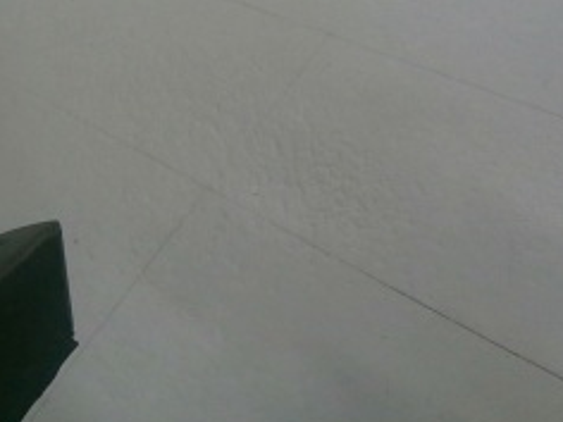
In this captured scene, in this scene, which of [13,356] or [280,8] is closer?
[13,356]

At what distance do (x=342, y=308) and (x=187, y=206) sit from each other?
7.3 cm

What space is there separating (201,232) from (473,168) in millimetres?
105

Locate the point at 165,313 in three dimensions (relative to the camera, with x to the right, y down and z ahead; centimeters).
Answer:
(-4.1, 3.7, 18.5)

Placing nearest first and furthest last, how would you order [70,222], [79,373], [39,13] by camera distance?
[79,373]
[70,222]
[39,13]

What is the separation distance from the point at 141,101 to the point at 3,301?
6.90 inches

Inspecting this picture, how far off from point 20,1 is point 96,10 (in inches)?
1.96

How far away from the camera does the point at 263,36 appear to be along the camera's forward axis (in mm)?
240

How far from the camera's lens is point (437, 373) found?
164 mm

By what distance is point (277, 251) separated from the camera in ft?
0.62

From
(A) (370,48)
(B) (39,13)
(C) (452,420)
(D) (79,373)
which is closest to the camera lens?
(C) (452,420)

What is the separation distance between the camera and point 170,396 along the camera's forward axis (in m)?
0.17

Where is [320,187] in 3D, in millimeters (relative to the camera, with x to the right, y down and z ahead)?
(15, -9, 200)

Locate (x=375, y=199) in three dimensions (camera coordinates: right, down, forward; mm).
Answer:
(35, -4, 194)

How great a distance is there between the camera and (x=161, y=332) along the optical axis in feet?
0.60

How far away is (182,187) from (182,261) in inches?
1.26

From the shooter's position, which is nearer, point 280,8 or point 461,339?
point 461,339

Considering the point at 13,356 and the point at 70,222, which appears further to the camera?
the point at 70,222

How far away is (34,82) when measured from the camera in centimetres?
24.7

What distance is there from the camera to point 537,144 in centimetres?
19.6

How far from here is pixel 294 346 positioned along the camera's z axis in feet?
0.57

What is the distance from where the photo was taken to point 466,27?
8.94 inches

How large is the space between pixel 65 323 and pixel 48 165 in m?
0.15
